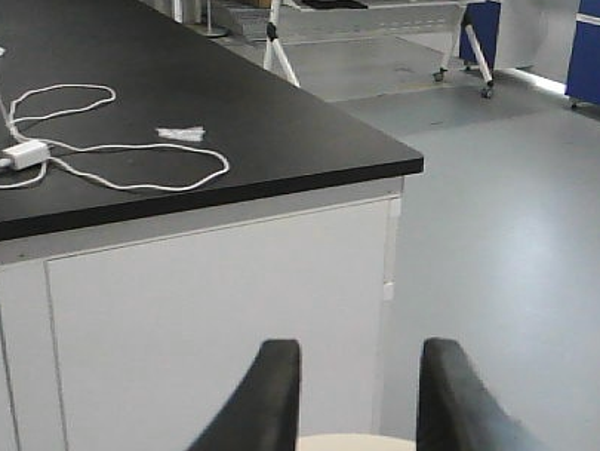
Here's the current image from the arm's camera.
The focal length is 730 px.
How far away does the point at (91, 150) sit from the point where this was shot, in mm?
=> 1089mm
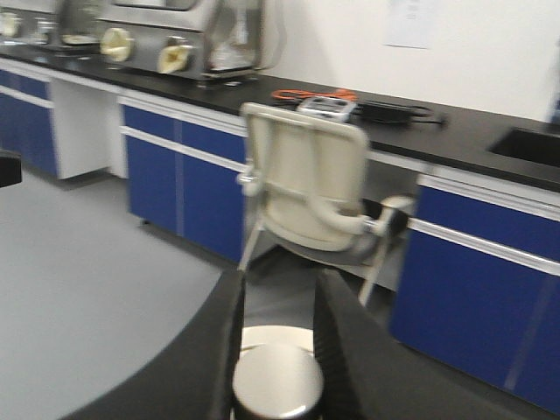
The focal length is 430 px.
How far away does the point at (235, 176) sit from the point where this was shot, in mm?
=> 1715mm
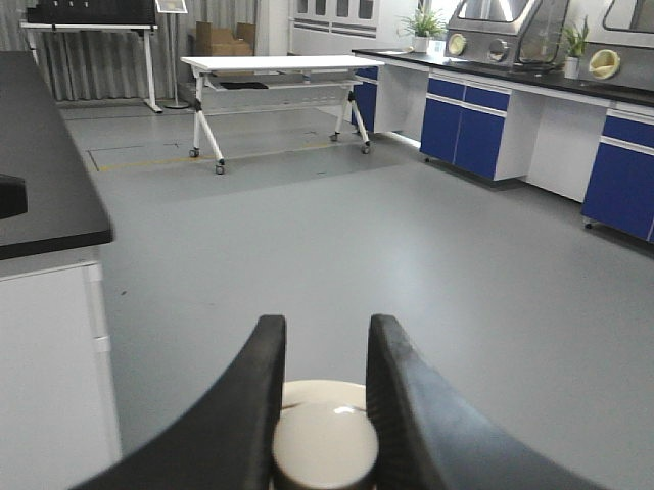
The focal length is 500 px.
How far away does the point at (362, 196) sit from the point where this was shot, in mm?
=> 3296mm
